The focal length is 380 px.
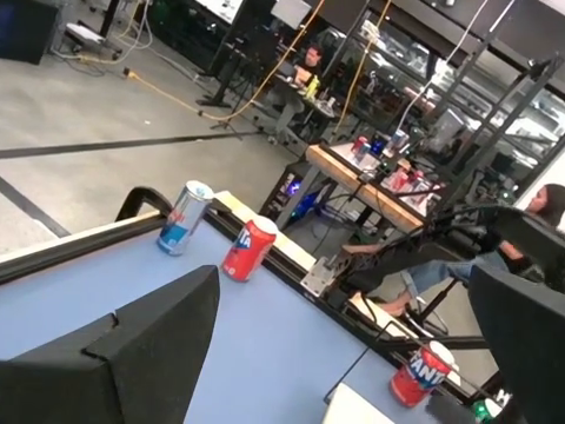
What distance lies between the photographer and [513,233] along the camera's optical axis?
43.1 centimetres

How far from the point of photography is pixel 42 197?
2014mm

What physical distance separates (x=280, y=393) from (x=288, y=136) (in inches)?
184.51

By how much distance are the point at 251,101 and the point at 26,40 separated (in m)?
2.510

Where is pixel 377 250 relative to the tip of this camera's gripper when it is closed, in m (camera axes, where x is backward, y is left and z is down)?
(-0.617, -0.165, 0.054)

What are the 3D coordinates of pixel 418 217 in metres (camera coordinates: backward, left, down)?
(-2.106, -0.769, 0.030)

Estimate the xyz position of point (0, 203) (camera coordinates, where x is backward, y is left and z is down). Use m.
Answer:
(-1.833, 1.291, -0.040)

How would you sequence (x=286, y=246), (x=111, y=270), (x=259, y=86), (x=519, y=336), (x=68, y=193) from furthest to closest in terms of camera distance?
(x=259, y=86)
(x=68, y=193)
(x=286, y=246)
(x=111, y=270)
(x=519, y=336)

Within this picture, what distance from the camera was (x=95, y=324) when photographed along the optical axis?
7.2 centimetres

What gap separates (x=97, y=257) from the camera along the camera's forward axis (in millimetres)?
615

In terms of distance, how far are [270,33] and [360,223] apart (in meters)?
2.533

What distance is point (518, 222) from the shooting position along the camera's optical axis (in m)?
0.435

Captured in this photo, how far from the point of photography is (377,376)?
732 mm

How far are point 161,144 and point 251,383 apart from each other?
9.865ft

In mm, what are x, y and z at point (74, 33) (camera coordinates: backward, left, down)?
(-3876, 2029, -1748)

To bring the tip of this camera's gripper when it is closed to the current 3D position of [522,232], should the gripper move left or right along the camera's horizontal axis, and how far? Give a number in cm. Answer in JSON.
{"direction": "right", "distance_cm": 26.0}

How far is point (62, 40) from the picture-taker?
148.77 inches

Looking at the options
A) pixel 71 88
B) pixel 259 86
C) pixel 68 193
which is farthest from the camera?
pixel 259 86

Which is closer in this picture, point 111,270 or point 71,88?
point 111,270

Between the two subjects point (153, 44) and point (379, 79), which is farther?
point (153, 44)

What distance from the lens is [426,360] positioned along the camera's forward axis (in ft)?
2.169

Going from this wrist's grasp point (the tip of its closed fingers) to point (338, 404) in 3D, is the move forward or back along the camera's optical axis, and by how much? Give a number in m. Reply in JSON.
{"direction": "forward", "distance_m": 0.437}

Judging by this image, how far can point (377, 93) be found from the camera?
13.988 ft

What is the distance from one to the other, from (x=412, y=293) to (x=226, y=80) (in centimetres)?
363.3

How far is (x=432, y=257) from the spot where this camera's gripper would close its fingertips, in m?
0.516

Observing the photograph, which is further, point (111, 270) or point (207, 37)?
point (207, 37)

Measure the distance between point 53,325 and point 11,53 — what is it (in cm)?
343.2
